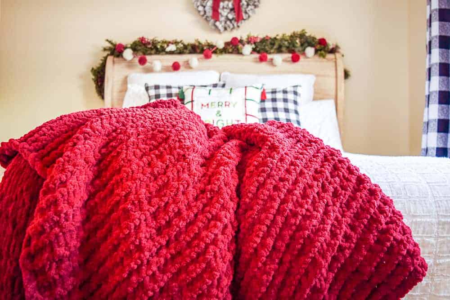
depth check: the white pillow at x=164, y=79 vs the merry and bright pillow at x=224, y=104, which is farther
The white pillow.
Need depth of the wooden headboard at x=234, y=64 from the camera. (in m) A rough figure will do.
Approx. 3.8 m.
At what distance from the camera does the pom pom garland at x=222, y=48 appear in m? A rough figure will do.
Approx. 3.8 m.
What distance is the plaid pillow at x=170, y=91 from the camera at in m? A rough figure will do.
Approx. 3.2 m.
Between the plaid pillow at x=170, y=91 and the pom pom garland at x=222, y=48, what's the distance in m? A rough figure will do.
Approx. 0.8 m.
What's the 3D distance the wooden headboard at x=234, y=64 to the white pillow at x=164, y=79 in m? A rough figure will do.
Approx. 0.5 m.
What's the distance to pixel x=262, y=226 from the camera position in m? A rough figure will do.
Approx. 1.8 m.
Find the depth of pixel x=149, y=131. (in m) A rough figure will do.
Approx. 1.9 m.
